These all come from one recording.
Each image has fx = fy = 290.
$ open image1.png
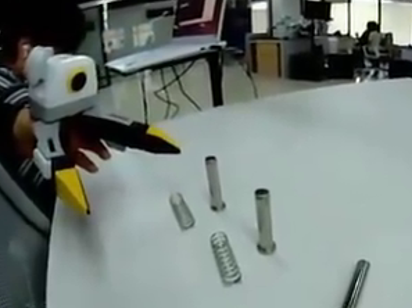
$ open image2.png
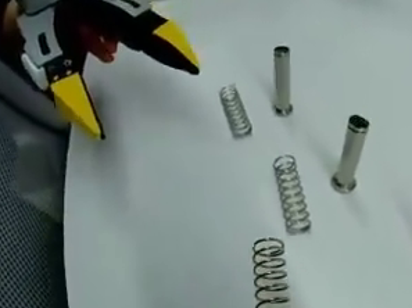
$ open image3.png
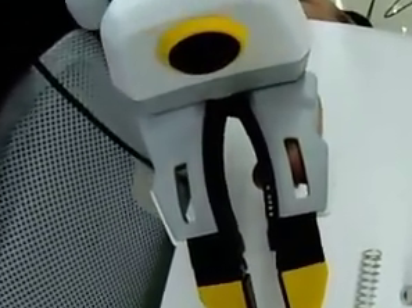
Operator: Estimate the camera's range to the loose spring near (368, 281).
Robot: 18.6 cm
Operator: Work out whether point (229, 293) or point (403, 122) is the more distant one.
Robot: Point (403, 122)
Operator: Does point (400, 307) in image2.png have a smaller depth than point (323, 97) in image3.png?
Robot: Yes
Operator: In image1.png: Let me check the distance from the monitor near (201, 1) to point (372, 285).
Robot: 80.1 cm
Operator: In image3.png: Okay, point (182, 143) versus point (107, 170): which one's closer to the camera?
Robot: Point (182, 143)
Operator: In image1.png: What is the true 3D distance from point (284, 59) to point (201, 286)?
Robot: 477.8 cm
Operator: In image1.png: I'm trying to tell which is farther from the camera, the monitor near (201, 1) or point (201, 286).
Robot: The monitor near (201, 1)
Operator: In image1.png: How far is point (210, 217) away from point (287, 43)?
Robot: 472.9 cm
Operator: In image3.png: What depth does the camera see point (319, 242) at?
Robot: 11.7 cm
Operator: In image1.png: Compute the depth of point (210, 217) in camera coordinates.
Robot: 30.5 cm
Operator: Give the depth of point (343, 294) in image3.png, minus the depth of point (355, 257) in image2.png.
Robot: 4.0 cm
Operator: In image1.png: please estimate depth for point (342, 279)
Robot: 19.2 cm
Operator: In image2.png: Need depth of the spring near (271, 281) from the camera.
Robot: 15.1 cm
